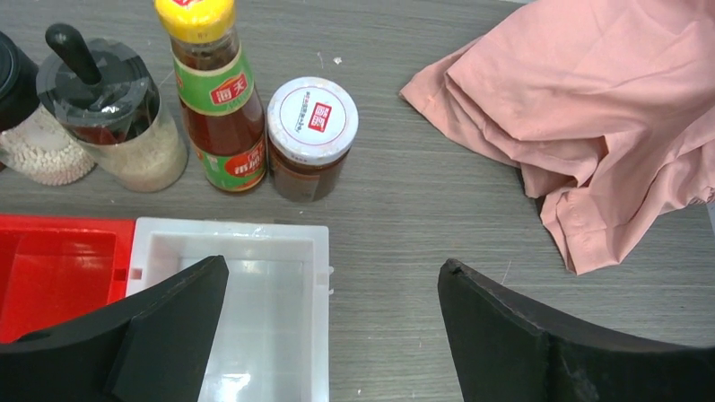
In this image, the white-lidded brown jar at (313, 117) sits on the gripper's left.
